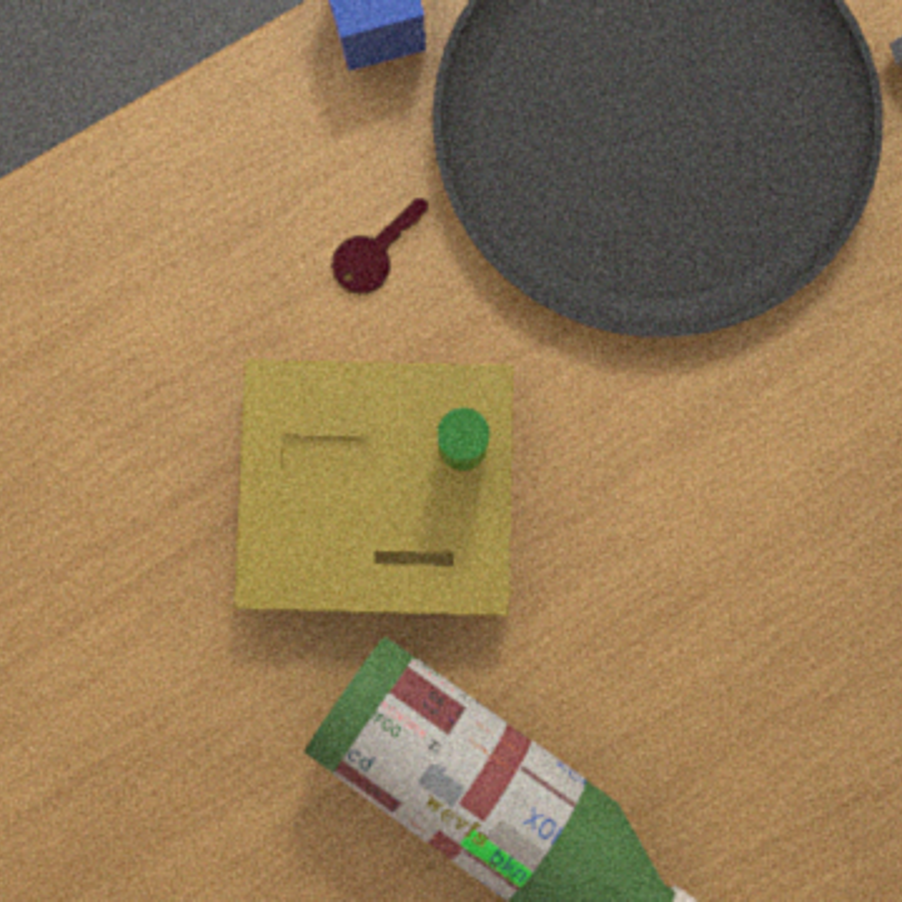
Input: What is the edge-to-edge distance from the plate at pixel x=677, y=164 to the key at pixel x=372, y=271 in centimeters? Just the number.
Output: 1.2
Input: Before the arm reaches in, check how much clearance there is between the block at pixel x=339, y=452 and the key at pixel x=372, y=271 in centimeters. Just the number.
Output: 3.5
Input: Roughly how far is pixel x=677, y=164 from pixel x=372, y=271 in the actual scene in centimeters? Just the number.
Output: 14.8
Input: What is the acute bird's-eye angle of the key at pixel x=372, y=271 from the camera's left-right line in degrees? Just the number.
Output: 54
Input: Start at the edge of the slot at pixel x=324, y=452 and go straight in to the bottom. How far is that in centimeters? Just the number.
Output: 0.3
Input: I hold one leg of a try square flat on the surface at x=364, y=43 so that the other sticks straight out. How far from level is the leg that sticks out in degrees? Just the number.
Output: 1
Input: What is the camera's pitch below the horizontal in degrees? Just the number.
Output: 83
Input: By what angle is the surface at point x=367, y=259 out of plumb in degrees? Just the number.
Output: 90
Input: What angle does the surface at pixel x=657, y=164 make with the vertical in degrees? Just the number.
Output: 90
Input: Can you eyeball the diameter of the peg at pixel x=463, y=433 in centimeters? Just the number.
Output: 2.1
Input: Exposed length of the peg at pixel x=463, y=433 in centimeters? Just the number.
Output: 4.1
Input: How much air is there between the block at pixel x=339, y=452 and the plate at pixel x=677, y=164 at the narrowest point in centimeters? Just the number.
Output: 3.1
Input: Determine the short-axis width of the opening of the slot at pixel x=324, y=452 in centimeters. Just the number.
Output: 1.4
